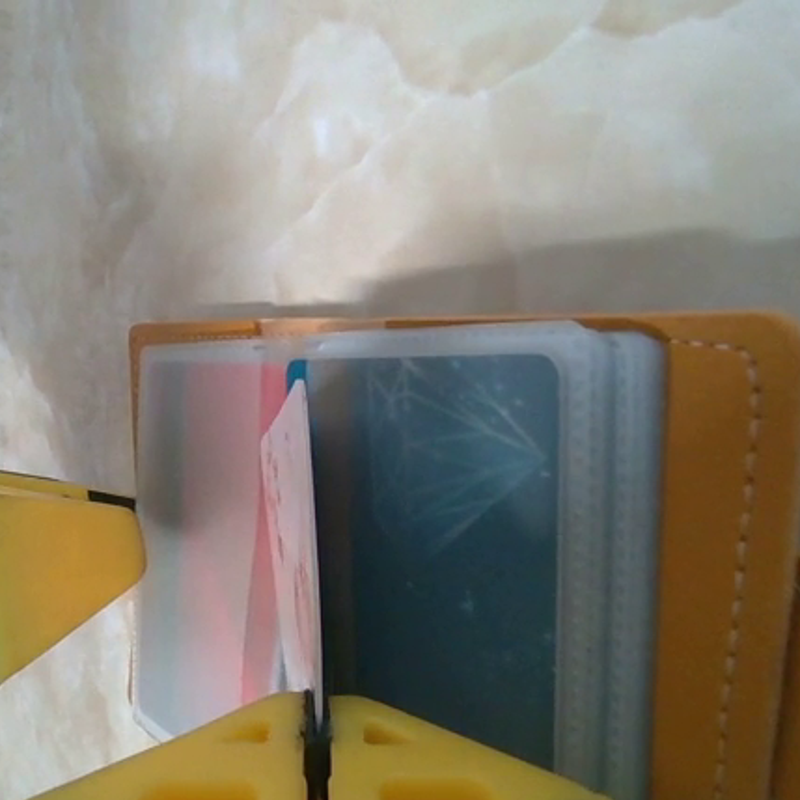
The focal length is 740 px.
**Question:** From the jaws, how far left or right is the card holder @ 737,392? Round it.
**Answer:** 4 centimetres to the right, more or less.

